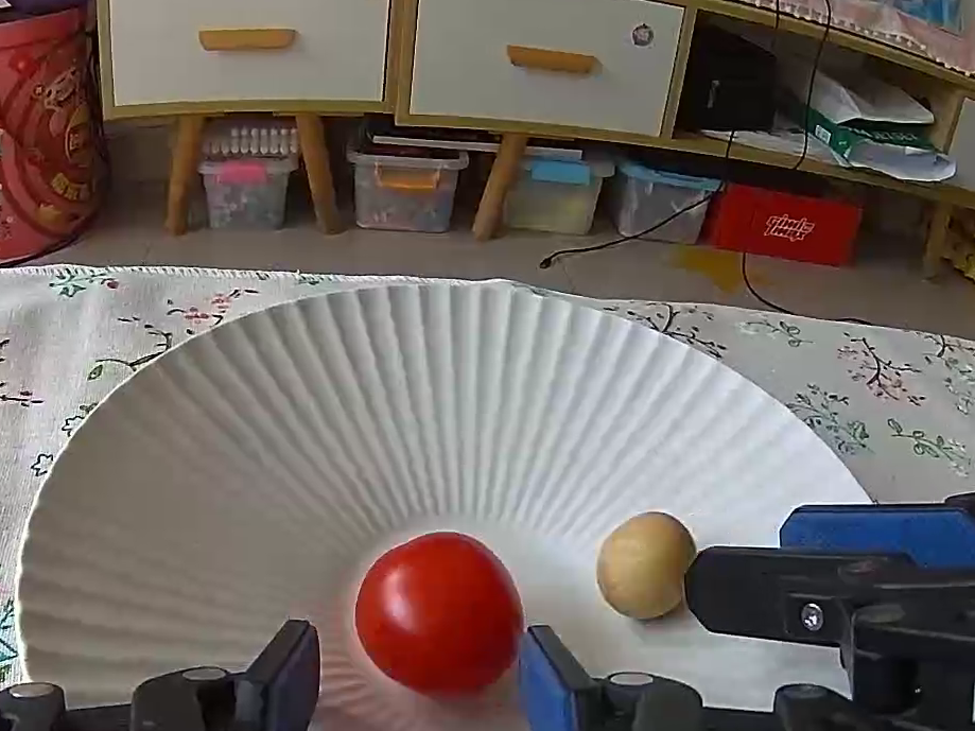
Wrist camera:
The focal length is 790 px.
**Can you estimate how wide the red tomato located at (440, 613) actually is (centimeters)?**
4 centimeters

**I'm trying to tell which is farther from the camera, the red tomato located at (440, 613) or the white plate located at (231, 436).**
The white plate

